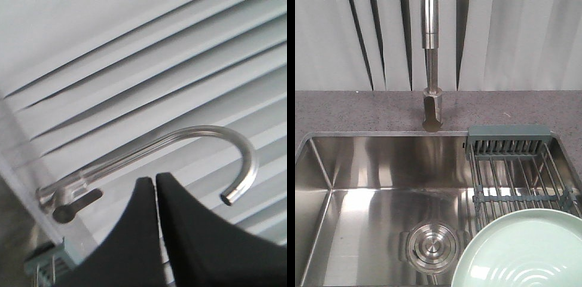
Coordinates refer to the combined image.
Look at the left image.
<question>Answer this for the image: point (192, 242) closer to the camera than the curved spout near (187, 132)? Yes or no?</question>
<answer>Yes</answer>
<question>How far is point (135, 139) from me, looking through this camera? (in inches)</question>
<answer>I'd say 26.8 inches.</answer>
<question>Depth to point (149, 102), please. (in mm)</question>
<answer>654 millimetres from the camera.</answer>
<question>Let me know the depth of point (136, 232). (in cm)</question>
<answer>7.6 centimetres from the camera.</answer>
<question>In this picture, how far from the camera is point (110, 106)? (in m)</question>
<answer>Estimated at 0.641 metres.</answer>
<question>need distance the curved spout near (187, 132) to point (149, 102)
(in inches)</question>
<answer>It comes to 6.0 inches.</answer>
